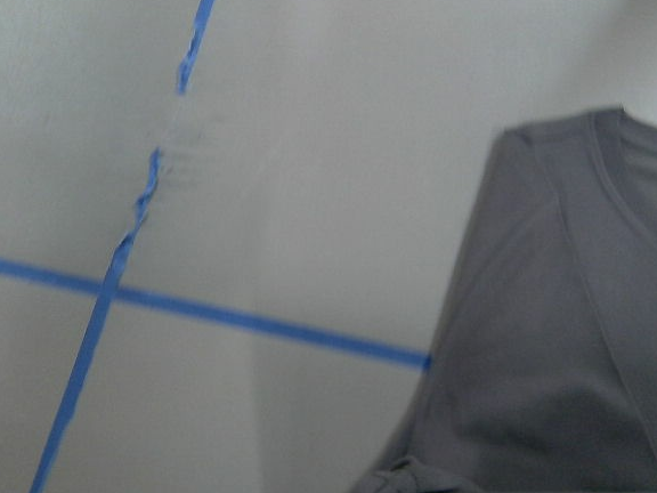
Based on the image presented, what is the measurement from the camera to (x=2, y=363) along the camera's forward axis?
0.32m

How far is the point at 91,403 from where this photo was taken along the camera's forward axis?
12.32 inches

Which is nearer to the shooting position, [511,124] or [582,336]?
[582,336]

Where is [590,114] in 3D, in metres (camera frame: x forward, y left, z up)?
(0.389, -0.191, 0.096)

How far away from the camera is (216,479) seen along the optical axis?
30.3 cm

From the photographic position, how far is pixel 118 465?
303 mm

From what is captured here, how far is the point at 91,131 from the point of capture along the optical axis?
36.8 cm

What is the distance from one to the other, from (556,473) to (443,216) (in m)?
0.17

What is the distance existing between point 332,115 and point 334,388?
0.19m

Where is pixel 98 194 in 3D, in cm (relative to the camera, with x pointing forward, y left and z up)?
(35.4, 15.3, 3.5)

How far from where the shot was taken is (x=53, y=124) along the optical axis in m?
0.37

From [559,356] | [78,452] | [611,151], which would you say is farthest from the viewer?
[611,151]

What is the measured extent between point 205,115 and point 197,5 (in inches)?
3.78

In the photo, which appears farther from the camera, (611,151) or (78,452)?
(611,151)

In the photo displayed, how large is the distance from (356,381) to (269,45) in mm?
251

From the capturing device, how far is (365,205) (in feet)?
1.18

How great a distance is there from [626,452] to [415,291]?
157 millimetres

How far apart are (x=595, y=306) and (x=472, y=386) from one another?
99mm

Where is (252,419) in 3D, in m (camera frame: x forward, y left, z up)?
(0.314, 0.045, -0.103)

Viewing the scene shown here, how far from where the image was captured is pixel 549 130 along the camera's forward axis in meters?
0.38

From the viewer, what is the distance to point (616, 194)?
36.9cm

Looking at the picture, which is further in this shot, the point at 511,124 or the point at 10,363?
the point at 511,124

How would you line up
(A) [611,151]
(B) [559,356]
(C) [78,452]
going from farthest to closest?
(A) [611,151] > (B) [559,356] > (C) [78,452]
